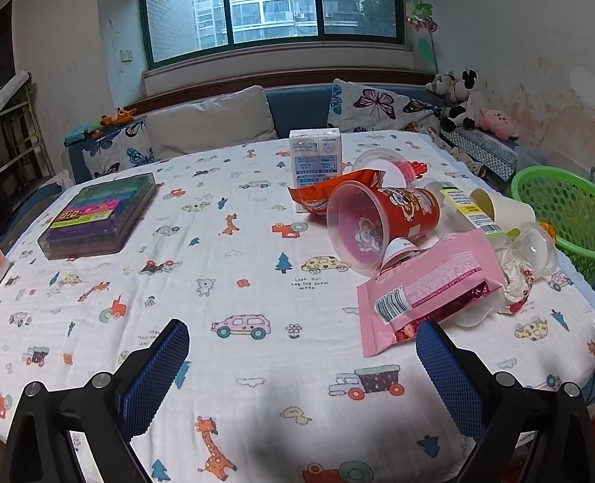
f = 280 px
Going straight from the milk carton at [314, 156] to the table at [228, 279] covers 18 cm.
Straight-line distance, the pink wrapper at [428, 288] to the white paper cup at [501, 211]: 17 cm.
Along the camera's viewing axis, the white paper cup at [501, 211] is 26 cm out.
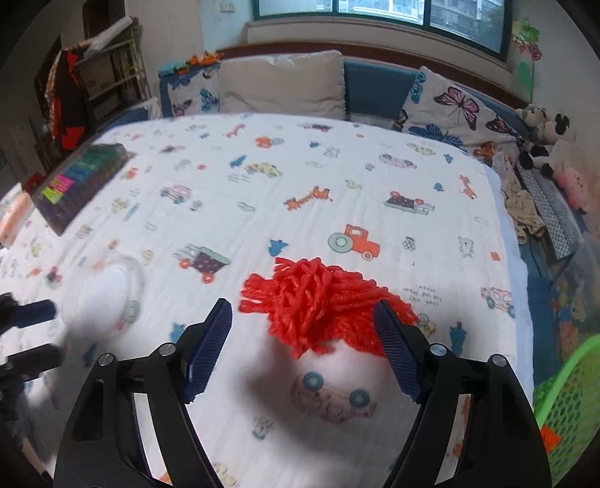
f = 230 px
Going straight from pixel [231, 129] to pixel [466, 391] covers 43 cm.
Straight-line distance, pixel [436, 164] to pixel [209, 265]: 32 cm.
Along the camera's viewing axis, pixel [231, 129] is 36 cm out.
